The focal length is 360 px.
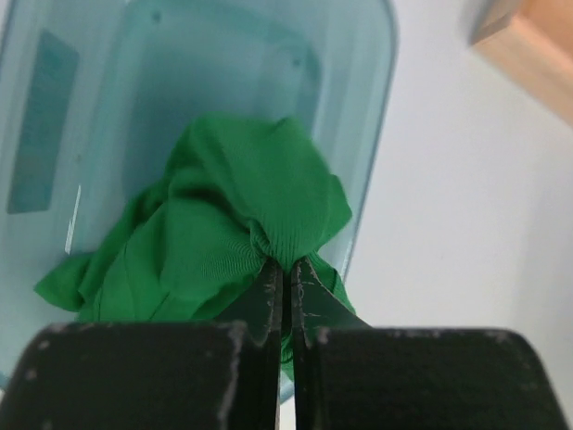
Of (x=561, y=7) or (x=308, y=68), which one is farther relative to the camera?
(x=561, y=7)

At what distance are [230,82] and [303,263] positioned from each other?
10.15 inches

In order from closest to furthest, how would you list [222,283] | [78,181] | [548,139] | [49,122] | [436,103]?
1. [222,283]
2. [49,122]
3. [78,181]
4. [436,103]
5. [548,139]

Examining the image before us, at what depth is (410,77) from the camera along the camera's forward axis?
1.198 feet

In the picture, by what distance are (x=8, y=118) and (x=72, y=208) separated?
0.090 m

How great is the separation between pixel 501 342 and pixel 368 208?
33.8cm

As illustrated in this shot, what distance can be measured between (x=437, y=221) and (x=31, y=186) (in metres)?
0.364

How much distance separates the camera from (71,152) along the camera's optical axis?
0.958 ft

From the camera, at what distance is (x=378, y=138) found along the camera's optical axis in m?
0.357

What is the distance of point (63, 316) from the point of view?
298 mm

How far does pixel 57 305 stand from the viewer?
0.288 metres

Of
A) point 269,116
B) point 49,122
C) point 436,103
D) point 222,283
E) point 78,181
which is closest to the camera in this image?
point 222,283

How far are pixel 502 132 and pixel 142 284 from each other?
0.390 metres

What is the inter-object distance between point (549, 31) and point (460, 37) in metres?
0.107

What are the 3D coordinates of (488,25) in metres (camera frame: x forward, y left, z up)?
(0.360, -0.204, 0.192)

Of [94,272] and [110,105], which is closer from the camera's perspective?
[94,272]

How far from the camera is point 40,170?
266 millimetres

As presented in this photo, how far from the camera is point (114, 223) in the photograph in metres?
0.319

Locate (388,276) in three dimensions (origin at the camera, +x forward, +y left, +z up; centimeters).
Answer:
(37.3, -10.6, -6.4)

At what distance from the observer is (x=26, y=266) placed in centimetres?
27.1

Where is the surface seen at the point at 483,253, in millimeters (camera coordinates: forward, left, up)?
(394, -218, -43)

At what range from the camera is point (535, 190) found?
0.403 m

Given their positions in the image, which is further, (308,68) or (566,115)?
(566,115)
